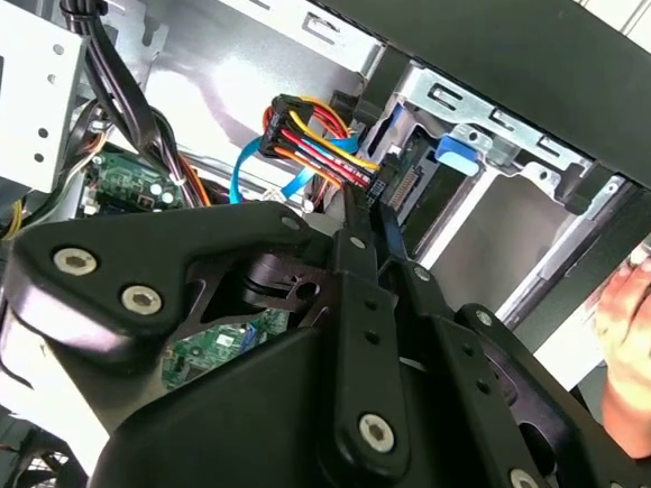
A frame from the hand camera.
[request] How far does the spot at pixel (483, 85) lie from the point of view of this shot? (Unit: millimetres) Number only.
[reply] 145
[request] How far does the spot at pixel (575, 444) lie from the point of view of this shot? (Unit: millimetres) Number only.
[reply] 90
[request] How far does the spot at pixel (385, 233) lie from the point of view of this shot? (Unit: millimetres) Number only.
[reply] 144
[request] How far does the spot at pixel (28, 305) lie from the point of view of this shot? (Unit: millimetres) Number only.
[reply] 67
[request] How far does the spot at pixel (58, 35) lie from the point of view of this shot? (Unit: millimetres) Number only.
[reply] 140
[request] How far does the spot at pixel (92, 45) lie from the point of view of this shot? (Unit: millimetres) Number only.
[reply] 172
